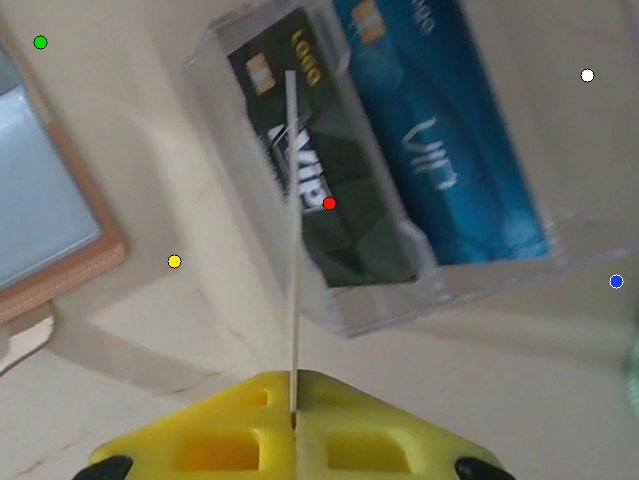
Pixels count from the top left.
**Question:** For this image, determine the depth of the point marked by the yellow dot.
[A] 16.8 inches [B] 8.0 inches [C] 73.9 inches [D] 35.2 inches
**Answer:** B

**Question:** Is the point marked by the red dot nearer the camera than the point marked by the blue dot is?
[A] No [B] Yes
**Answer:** B

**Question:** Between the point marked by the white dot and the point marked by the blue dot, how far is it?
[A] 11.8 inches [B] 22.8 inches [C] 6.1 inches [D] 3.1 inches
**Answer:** D

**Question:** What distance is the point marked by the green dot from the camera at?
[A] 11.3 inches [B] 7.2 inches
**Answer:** B

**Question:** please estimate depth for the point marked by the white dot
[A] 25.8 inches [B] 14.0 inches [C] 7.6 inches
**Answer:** C

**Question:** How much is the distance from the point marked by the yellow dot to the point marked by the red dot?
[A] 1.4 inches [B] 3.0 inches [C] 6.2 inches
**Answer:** B

